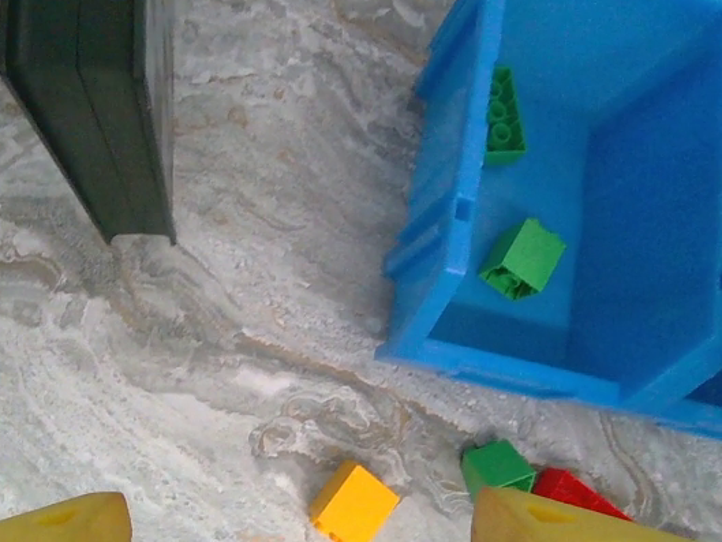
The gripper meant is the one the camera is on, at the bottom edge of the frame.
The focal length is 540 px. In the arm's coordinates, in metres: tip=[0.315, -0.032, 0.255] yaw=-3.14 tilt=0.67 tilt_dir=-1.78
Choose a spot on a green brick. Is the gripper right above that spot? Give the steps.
Green brick: at (497, 464)
Where the gripper would land: (233, 457)
Offset right in the image ≈ 0.160 m
Offset up in the image ≈ -0.005 m
Image right, in the arm's axes = (cos(yaw), sin(yaw)) = (cos(-3.14), sin(-3.14)) = (-1.000, -0.002)
Image up, in the arm's axes = (-sin(yaw), cos(yaw)) = (0.002, -1.000)
Move = offset right · image right + offset up · image up = 0.160 · (-1.000, -0.002) + (-0.005) · (0.002, -1.000) = (-0.160, 0.005) m
New position = tip + move = (0.315, -0.032) + (-0.160, 0.005) = (0.155, -0.027) m
Distance to move = √((-0.160)² + 0.005²) = 0.160 m
Lined up (within 0.02 m)? 0.160 ≥ 0.02, so no
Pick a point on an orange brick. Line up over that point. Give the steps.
Orange brick: at (354, 505)
Where the gripper would land: (233, 457)
Offset right in the image ≈ 0.067 m
Offset up in the image ≈ -0.026 m
Image right, in the arm's axes = (cos(yaw), sin(yaw)) = (cos(-3.14), sin(-3.14)) = (-1.000, -0.002)
Image up, in the arm's axes = (-sin(yaw), cos(yaw)) = (0.002, -1.000)
Move = offset right · image right + offset up · image up = 0.067 · (-1.000, -0.002) + (-0.026) · (0.002, -1.000) = (-0.067, 0.026) m
New position = tip + move = (0.315, -0.032) + (-0.067, 0.026) = (0.248, -0.006) m
Distance to move = √((-0.067)² + 0.026²) = 0.072 m
Lined up before moving (within 0.02 m)? 0.072 ≥ 0.02, so no
